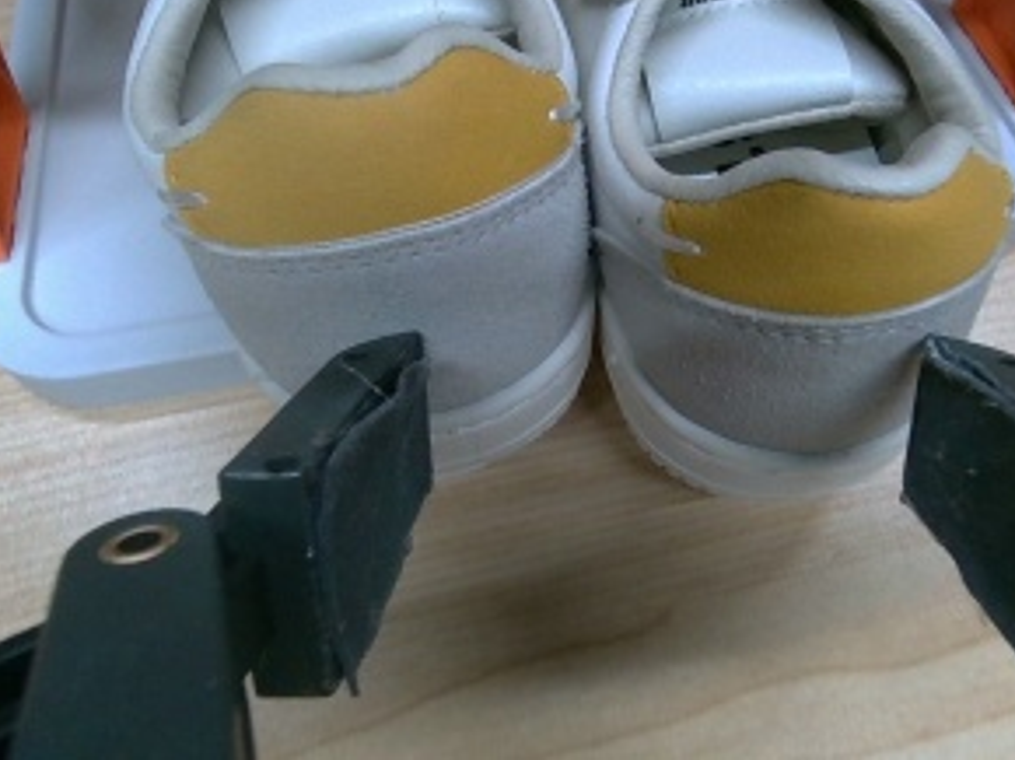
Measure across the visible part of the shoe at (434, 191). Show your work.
Actual size: about 4.5 cm
Endpoints: (168, 208), (583, 182)
Size in pixels = sqrt((583 - 168)^2 + (208 - 182)^2) = 416 px
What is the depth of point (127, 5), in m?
0.189
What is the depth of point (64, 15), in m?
0.186
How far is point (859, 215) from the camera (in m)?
0.078
